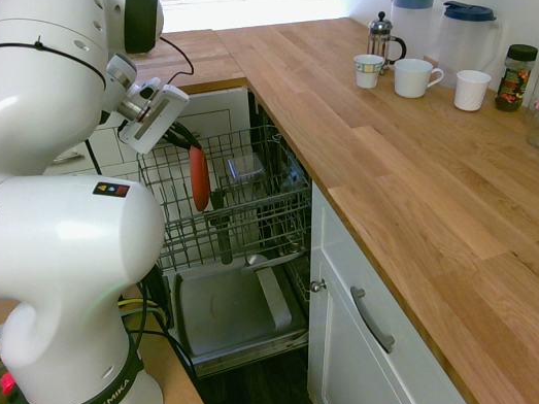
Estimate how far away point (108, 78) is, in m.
0.872
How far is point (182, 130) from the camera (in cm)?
106.7
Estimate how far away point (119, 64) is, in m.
0.885
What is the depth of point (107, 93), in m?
0.872
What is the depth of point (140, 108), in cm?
99.0
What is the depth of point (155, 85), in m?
0.982
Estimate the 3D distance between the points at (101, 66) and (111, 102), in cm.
7.8
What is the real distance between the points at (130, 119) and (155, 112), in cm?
6.1
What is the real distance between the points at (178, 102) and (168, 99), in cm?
2.6
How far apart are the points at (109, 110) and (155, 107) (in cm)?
13.8
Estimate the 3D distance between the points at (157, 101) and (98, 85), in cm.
16.5
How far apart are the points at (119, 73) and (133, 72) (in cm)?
3.7
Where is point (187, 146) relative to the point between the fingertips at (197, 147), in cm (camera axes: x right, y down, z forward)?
-2.3, -0.2, -1.7
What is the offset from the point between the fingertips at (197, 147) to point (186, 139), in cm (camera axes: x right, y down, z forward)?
-2.3, -2.1, -2.7
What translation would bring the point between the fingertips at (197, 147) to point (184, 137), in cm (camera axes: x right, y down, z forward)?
-2.5, -2.6, -3.0
